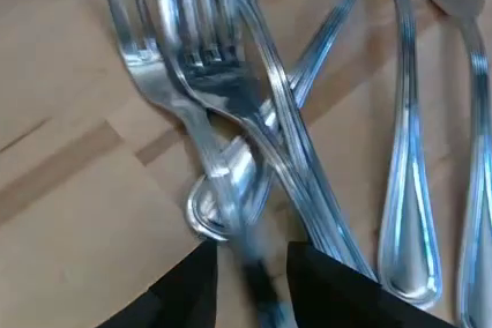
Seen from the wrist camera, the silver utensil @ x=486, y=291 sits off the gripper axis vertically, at 0.6 inches down.
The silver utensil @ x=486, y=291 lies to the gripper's right.
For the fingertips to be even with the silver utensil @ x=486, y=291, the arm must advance 0.2 inches.
